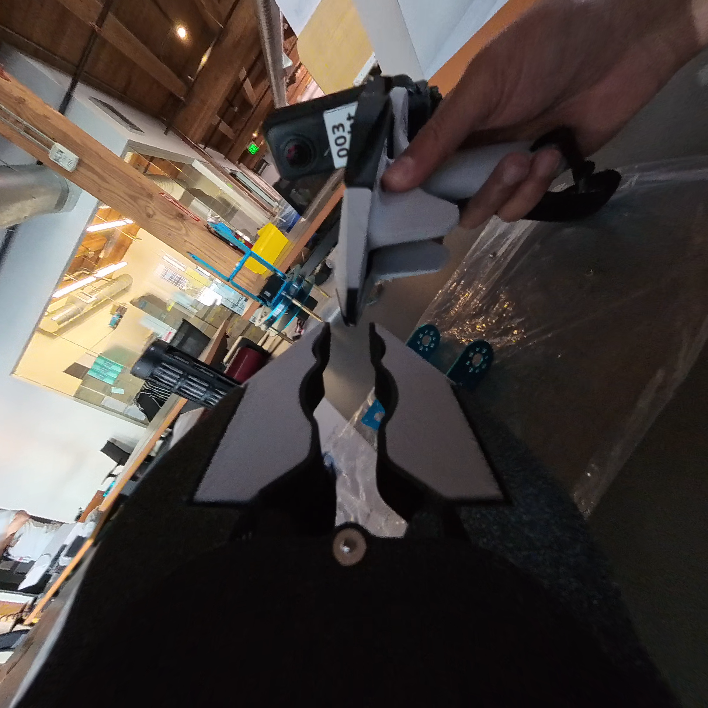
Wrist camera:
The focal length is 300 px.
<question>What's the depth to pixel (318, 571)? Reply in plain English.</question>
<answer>Its depth is about 0.05 m.</answer>
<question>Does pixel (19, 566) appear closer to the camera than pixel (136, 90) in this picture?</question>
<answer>yes</answer>
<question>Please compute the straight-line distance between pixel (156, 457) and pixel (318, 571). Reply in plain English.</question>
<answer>Straight line: 2.17 m.</answer>
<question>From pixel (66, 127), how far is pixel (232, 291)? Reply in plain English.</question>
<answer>Somewhere around 2.31 m.</answer>
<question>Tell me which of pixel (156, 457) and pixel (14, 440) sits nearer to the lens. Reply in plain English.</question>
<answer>The closer one is pixel (156, 457).</answer>
